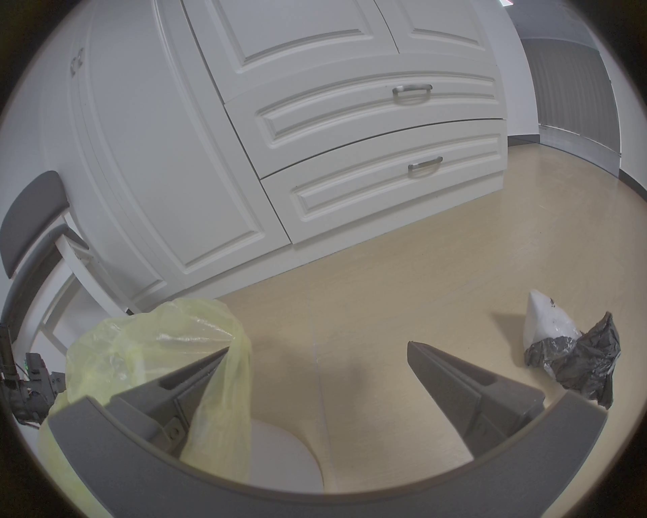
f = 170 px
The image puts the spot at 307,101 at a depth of 0.274 m.
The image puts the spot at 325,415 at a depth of 0.201 m.
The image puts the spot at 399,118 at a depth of 0.308 m.
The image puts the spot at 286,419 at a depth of 0.208 m.
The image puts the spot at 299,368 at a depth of 0.274 m.
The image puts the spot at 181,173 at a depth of 0.306 m.
